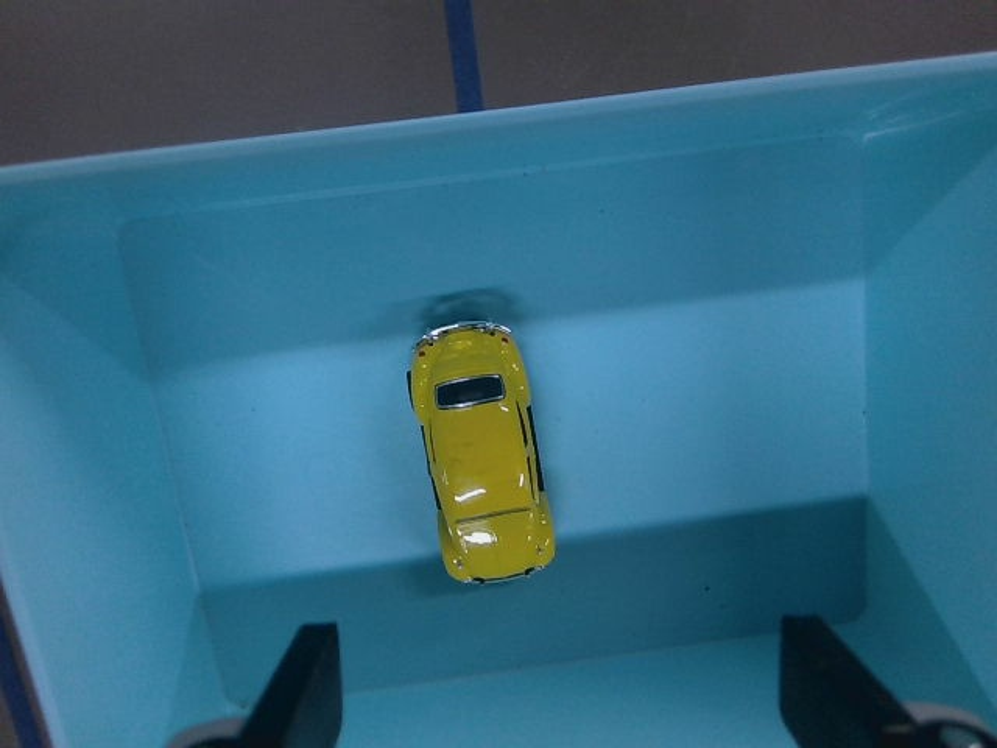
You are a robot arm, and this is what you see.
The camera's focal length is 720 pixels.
The displacement from the fingertips to the car at column 469, row 385 in the end-effector frame is 2.4cm left, 4.4cm up and 11.1cm forward.
